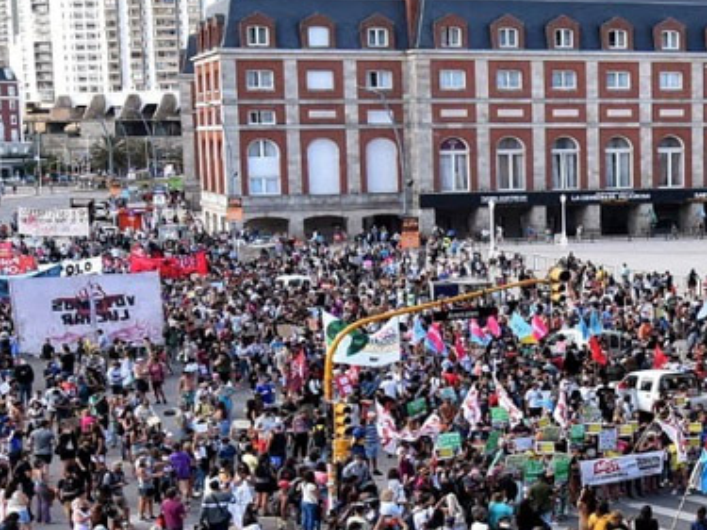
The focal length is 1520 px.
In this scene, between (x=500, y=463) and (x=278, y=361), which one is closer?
(x=500, y=463)

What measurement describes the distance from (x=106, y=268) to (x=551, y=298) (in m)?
16.8

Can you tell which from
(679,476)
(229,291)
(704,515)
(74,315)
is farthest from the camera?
(229,291)

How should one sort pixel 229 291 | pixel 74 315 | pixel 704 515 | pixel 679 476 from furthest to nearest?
pixel 229 291, pixel 74 315, pixel 679 476, pixel 704 515

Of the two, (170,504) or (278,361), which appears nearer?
(170,504)

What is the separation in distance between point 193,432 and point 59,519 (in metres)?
3.31

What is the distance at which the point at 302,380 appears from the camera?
3938 centimetres

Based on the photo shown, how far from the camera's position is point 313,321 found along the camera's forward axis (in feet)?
156

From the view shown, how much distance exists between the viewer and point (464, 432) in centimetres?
3128

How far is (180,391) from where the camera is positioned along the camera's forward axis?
139 ft

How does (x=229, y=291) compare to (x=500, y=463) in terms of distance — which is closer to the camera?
(x=500, y=463)

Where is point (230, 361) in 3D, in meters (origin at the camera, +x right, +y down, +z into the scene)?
(-3.36, 2.67, 42.54)

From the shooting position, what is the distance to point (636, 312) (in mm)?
49308

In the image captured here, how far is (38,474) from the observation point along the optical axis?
30506mm

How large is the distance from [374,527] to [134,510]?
7.55 meters

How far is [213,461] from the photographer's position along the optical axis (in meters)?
29.9

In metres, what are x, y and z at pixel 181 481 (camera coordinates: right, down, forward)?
(-3.33, 4.24, 30.04)

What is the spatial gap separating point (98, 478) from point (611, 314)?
24.0m

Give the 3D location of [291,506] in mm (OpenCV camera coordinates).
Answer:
(-1101, 4312, 27310)

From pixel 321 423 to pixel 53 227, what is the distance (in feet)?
122

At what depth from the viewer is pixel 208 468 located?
98.8ft

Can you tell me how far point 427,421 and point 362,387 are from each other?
21.1 ft

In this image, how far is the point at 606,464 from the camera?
93.7 ft
